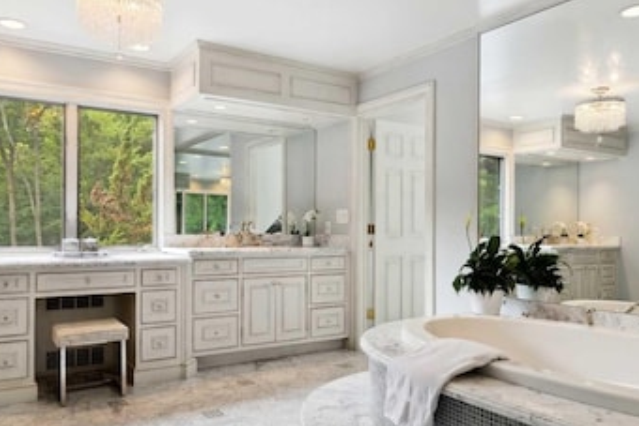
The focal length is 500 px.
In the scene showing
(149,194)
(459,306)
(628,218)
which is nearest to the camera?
(628,218)

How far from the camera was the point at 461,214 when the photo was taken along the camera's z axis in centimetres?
341

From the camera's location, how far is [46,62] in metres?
3.47

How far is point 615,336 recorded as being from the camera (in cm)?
250

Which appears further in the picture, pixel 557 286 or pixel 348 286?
pixel 348 286

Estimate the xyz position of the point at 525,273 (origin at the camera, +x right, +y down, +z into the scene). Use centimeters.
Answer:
(113, 33, 293)

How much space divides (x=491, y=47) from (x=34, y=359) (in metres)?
3.47

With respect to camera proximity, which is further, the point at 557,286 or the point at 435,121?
the point at 435,121

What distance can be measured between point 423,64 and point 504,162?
989 mm

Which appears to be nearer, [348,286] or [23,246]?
[23,246]

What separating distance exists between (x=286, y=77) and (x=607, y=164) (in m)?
2.25

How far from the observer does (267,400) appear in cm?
312

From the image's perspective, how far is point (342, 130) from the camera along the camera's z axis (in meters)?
4.47

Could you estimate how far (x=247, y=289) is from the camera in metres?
3.84

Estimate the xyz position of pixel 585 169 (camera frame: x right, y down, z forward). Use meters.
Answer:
(1.48, -0.25, 2.97)

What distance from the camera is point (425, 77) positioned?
370 cm

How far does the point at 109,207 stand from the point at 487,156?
2783 mm

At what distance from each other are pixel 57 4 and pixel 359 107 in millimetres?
2435

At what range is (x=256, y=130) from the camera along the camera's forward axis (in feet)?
14.9

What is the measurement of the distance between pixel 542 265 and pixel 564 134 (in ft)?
2.57

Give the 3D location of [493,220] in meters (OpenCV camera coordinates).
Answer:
(1.06, 0.04, 3.24)

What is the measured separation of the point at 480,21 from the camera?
3212 millimetres

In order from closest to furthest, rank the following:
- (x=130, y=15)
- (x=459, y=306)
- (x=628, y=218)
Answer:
1. (x=130, y=15)
2. (x=628, y=218)
3. (x=459, y=306)
